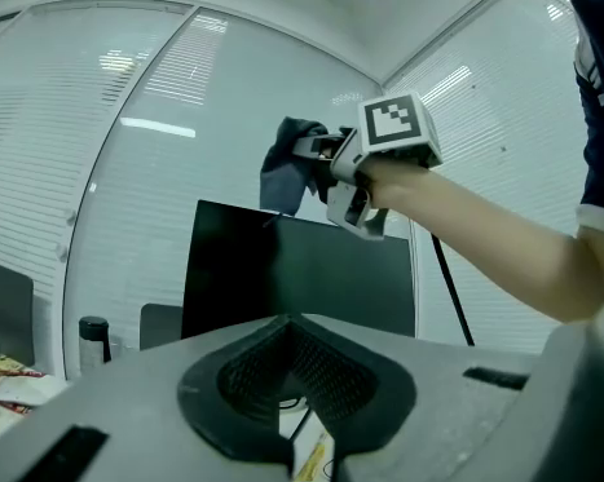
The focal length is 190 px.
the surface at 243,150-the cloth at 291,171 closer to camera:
The cloth at 291,171.
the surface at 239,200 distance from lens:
54.9 cm.
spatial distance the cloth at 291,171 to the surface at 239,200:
31.7 cm.
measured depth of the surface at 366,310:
46.8 cm.
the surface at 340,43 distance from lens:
97.1 cm.
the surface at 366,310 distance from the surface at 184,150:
67.2 cm.
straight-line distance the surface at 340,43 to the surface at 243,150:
125.2 cm.
